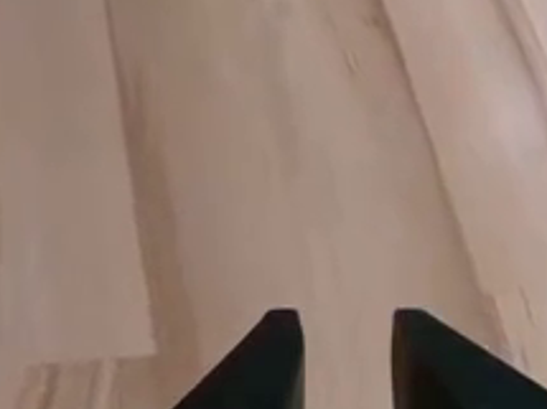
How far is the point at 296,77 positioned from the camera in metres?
0.354

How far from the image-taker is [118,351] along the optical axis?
0.873 ft

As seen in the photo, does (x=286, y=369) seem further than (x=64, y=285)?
No

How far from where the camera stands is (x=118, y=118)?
310 millimetres

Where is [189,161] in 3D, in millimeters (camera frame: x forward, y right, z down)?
(312, -32, -16)

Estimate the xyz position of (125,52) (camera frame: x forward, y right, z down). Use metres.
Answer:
(0.326, -0.058, -0.061)

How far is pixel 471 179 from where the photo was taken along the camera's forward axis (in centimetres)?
36.7

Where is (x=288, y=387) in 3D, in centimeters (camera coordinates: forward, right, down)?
(8.0, 0.1, 1.8)

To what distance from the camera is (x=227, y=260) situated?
0.298 m

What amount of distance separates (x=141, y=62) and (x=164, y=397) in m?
0.135

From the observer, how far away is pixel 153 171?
304mm

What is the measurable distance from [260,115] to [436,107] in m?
0.092

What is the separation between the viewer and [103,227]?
0.935 ft

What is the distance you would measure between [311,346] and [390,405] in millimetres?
36

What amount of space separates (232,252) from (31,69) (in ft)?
0.331

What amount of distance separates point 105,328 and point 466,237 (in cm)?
16.1

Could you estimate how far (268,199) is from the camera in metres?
0.318

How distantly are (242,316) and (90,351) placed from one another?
0.182ft

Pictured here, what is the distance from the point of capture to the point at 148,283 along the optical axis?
0.282 metres
